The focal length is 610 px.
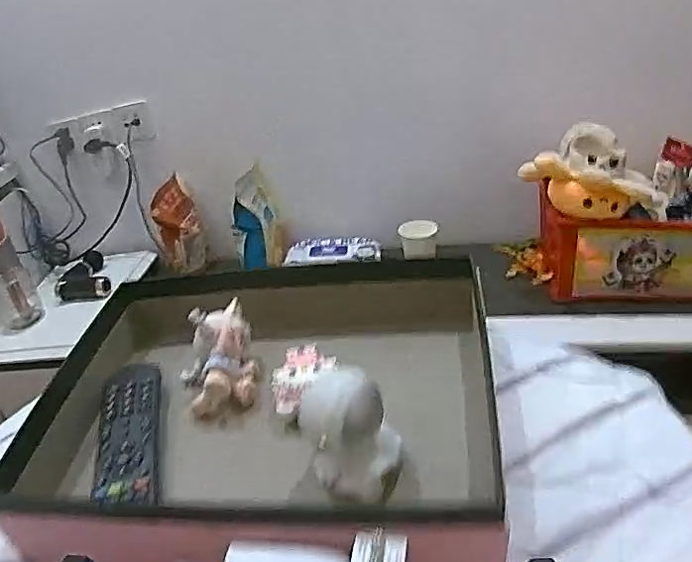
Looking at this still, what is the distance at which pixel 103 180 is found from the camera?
1.285 meters

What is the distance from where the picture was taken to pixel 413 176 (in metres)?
1.238

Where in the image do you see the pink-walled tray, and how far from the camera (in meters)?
(41, 531), 0.286 meters

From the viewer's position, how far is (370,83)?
1153 millimetres

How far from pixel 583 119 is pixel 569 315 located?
0.411 metres

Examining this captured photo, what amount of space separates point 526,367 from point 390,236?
2.978 ft

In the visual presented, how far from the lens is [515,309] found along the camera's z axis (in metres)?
1.050

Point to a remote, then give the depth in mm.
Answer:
[126,437], 370 mm

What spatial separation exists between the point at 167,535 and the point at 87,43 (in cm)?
117.0

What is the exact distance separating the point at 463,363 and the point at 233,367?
0.520 ft

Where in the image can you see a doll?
[220,362]

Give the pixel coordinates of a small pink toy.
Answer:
(303, 373)

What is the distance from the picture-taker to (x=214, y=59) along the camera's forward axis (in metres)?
1.154

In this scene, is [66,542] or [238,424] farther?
[238,424]

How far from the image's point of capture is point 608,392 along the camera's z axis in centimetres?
37.7

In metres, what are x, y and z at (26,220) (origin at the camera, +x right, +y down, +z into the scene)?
(-0.749, -0.173, 1.315)

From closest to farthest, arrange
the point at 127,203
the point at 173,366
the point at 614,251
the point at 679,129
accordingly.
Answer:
the point at 173,366
the point at 614,251
the point at 679,129
the point at 127,203

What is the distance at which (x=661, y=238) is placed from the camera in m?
0.971

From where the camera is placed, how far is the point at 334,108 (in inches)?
46.57

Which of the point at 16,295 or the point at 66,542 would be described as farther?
the point at 16,295

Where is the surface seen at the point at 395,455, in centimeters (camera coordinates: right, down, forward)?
(2.7, 9.3, 32.0)

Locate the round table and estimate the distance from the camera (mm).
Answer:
[615,480], 312 mm
